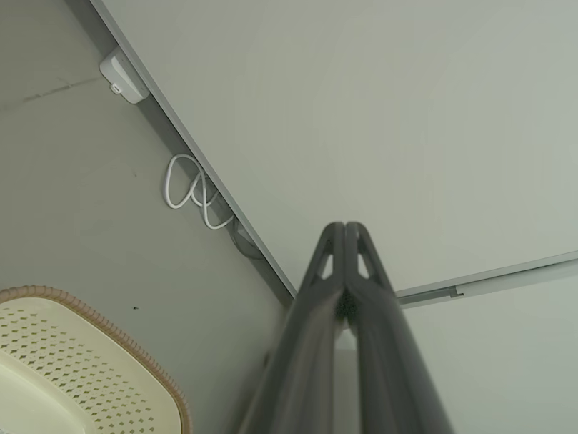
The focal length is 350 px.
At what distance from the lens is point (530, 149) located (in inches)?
24.03

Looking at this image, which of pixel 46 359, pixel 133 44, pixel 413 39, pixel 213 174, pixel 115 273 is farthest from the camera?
pixel 213 174

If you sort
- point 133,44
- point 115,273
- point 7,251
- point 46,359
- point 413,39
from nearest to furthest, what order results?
point 46,359, point 7,251, point 413,39, point 115,273, point 133,44

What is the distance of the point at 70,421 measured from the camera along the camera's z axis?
49.5 cm

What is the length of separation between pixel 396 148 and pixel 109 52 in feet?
1.983

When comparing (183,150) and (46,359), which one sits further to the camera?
(183,150)

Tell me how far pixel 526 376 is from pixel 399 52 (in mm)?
1020

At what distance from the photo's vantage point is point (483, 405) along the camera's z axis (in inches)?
42.62

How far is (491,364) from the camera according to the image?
96.8 cm

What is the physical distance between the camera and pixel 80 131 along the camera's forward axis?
2.124 ft

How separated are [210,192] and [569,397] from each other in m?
1.255

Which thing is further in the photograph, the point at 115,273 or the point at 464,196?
the point at 464,196

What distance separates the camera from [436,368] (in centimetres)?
103.5

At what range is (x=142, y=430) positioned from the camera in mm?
486

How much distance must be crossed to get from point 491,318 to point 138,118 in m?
0.984

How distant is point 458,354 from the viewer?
0.976 meters

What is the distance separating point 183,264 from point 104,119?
311mm

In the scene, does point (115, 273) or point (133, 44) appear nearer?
point (115, 273)

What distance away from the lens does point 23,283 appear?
51.3 centimetres

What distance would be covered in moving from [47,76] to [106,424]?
0.538 m

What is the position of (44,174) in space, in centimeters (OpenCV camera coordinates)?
(-35.8, -6.3, 57.6)

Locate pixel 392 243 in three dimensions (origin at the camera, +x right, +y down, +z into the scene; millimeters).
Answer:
(249, 64, 814)

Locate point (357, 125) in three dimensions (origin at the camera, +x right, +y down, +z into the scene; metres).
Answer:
(0.135, -0.181, 0.672)
